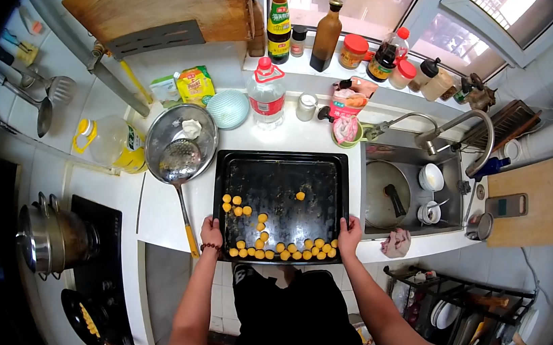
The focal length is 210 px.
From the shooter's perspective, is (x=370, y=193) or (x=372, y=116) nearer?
(x=372, y=116)

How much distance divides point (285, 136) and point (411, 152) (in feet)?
1.997

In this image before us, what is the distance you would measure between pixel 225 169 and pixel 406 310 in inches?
55.50

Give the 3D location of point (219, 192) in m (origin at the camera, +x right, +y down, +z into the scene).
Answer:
(-0.186, 0.066, 0.660)

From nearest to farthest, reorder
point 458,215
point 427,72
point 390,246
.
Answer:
point 427,72
point 390,246
point 458,215

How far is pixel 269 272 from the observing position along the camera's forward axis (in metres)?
1.358

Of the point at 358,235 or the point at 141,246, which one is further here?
the point at 141,246

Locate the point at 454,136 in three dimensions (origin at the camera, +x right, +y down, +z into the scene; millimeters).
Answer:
(863, -173, 726)

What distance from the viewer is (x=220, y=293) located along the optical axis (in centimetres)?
137.9

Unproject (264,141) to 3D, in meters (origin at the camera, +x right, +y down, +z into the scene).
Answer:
(-0.041, -0.107, 0.711)

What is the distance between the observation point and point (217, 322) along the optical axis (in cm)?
130.0

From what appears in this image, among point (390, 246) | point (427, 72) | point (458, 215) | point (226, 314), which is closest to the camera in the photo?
point (427, 72)

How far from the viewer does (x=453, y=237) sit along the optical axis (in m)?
0.652

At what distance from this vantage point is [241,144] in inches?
27.76

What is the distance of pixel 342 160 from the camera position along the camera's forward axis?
67.0 cm

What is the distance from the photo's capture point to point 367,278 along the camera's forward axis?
455 mm

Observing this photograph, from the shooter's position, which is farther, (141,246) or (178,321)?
(141,246)

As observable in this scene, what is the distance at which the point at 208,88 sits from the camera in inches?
25.60

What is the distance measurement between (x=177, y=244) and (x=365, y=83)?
86.9cm

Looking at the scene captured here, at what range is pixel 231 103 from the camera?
71.0 cm

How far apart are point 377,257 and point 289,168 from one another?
45.7cm

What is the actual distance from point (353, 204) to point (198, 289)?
53.8 cm

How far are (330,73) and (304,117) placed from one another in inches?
7.18
